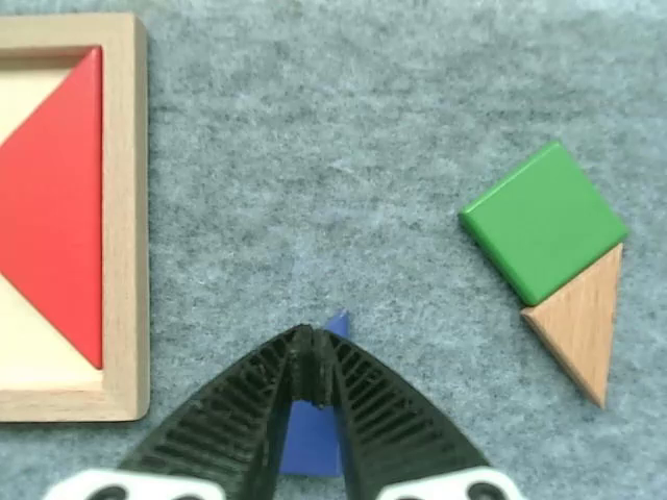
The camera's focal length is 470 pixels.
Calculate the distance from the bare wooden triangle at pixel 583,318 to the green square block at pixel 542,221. 3.0 centimeters
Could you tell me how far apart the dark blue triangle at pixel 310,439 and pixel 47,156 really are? 11.1 centimeters
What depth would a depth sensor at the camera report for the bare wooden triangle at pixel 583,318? 13.5 centimeters
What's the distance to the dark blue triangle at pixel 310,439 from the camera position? 13.3 centimeters
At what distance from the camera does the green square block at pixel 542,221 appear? 13.5 centimeters
